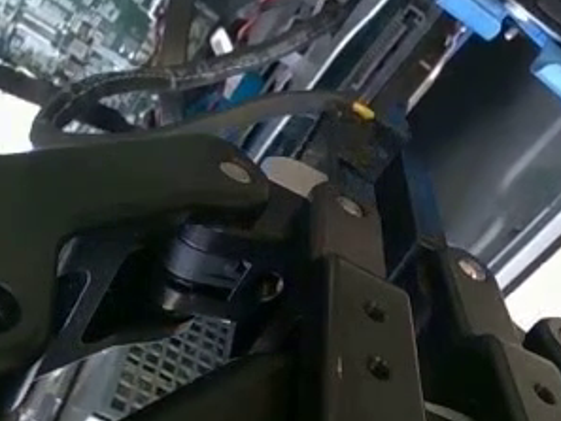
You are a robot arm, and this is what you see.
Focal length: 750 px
The direct distance between the surface at 142,46 and the surface at 340,297 works out to 254mm.
The distance from the camera to the surface at 297,68 is 210mm.
Taking the surface at 514,27 as the reference, the surface at 2,106 is farther away by 136mm.
The camera is separated from the surface at 91,6 by 315mm.
Judging by eye, the surface at 288,352 is 92mm from the camera.
The camera is separated from the surface at 340,297 by 91mm.
From the viewpoint of this photo, the surface at 142,46 is 323mm away.
The distance from the surface at 514,27 to the surface at 297,68 is 61mm.
